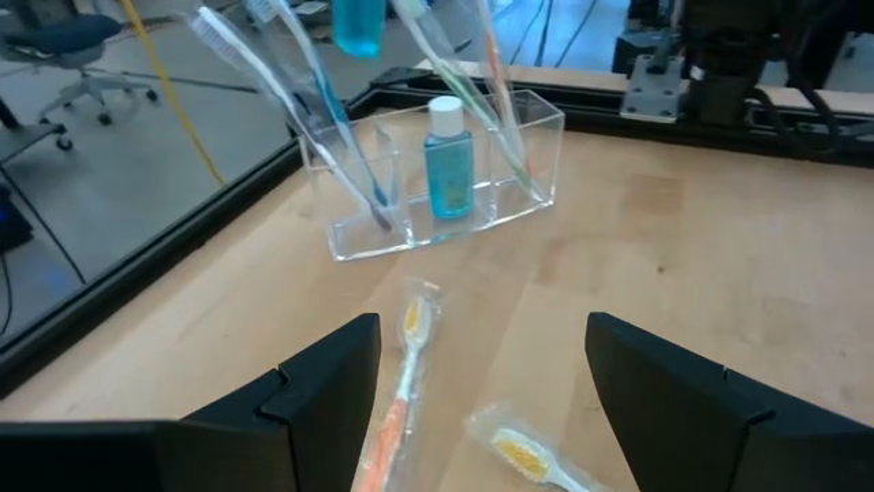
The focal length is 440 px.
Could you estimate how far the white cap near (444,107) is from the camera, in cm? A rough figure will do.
30 centimeters
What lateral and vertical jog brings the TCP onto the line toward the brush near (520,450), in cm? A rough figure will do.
Right by 3 centimeters, then down by 10 centimeters
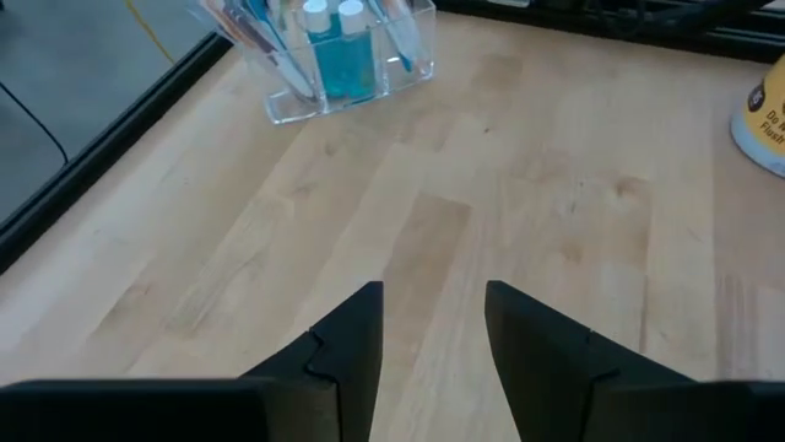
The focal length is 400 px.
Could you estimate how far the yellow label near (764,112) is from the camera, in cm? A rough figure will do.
33 centimeters
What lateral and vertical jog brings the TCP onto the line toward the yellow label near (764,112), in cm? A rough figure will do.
Right by 30 centimeters, then up by 3 centimeters
